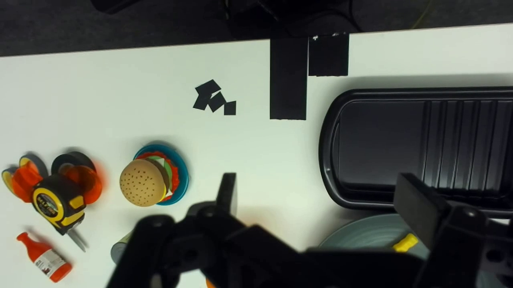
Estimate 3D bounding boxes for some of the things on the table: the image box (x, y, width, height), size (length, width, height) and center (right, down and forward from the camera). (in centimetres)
- black tape piece: [50, 151, 46, 23], [7.1, 3.2, 1.9], [-30.3, 2.9, 48.7] cm

